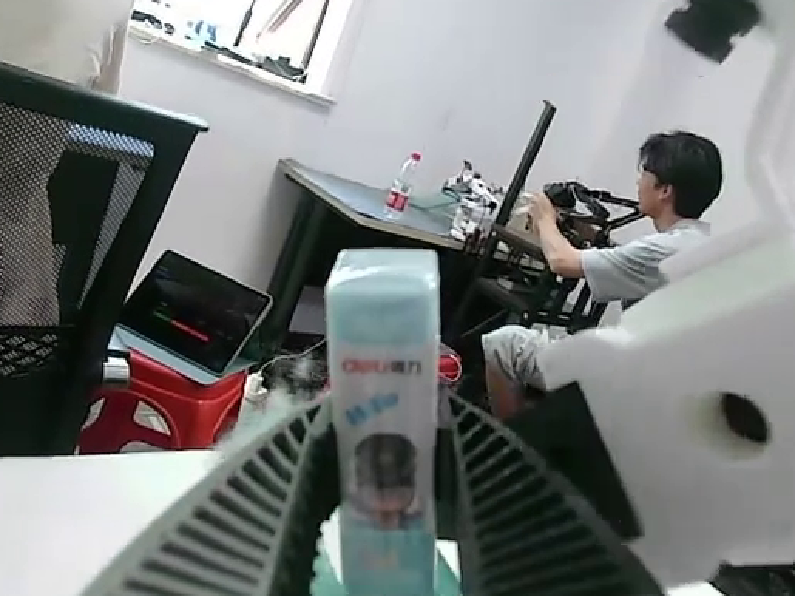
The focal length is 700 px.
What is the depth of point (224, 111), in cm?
205.5
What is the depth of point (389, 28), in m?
2.229
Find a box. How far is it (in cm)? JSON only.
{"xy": [385, 351], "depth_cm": 11.2}
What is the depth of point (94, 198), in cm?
64.4
